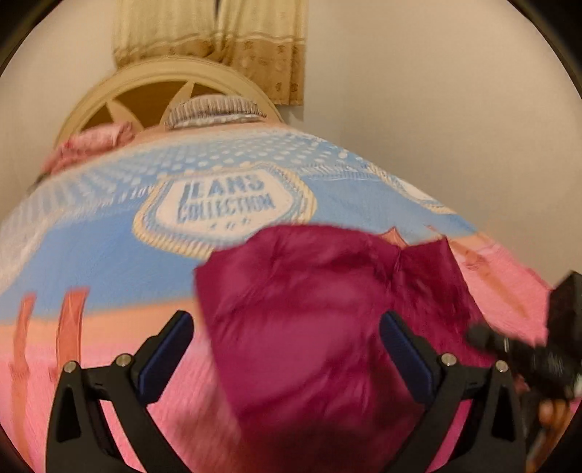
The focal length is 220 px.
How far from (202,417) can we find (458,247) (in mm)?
465

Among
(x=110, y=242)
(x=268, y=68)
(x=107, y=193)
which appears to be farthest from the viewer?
(x=268, y=68)

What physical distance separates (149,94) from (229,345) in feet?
5.637

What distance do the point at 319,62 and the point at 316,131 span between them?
2.242ft

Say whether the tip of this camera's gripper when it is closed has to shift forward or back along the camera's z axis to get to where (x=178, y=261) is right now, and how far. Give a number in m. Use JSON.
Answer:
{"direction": "forward", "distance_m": 0.149}

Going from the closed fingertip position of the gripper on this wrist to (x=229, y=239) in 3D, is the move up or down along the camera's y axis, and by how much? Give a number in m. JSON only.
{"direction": "up", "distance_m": 0.047}

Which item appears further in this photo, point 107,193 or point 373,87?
point 373,87

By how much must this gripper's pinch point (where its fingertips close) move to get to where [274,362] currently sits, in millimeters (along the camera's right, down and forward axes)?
(-7, 54, 25)

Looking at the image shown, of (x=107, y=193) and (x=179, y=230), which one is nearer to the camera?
(x=179, y=230)

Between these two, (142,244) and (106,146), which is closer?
(142,244)

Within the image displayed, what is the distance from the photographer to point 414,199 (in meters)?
0.508

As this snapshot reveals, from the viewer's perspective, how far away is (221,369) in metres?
0.154

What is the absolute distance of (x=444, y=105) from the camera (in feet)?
2.681

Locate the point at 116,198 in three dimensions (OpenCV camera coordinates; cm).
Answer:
(-40.2, -11.6, 41.0)

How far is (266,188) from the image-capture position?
45.9cm

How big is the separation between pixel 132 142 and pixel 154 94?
0.550 m

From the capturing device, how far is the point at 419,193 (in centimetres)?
54.5

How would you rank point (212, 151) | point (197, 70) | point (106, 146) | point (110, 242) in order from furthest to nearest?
point (197, 70) > point (106, 146) > point (212, 151) > point (110, 242)

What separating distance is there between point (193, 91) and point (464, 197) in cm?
187.9

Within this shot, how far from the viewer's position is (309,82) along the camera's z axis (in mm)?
1515

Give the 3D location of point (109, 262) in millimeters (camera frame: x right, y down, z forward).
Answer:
(-268, 23, 262)

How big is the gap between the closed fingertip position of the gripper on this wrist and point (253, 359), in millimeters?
65

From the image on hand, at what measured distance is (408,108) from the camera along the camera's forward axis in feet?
3.470

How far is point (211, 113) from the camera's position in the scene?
1141mm

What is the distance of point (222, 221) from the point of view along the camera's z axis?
0.361 meters

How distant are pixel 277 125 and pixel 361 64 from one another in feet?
3.235

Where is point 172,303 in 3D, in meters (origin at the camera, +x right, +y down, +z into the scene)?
(-0.128, 0.064, 0.226)
